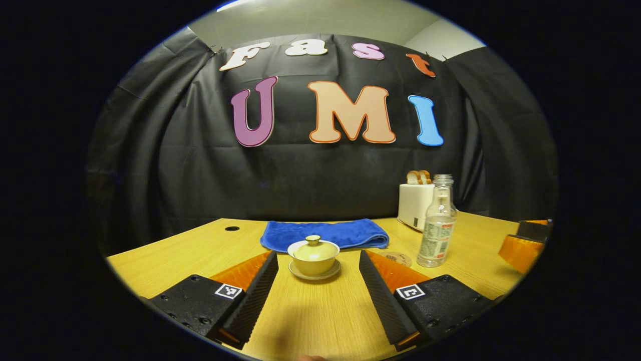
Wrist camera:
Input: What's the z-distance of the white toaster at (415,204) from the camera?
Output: Along the camera's viewing axis, the white toaster at (415,204) is 43.3 cm out.
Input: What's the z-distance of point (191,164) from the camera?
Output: Along the camera's viewing axis, point (191,164) is 54.6 cm out.
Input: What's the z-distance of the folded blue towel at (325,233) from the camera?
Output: Along the camera's viewing axis, the folded blue towel at (325,233) is 39.0 cm out.
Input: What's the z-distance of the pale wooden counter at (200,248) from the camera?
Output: Along the camera's viewing axis, the pale wooden counter at (200,248) is 29.0 cm out.
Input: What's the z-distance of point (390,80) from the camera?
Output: Along the camera's viewing axis, point (390,80) is 57.6 cm out.
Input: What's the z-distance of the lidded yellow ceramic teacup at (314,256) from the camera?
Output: Along the camera's viewing axis, the lidded yellow ceramic teacup at (314,256) is 22.1 cm out.
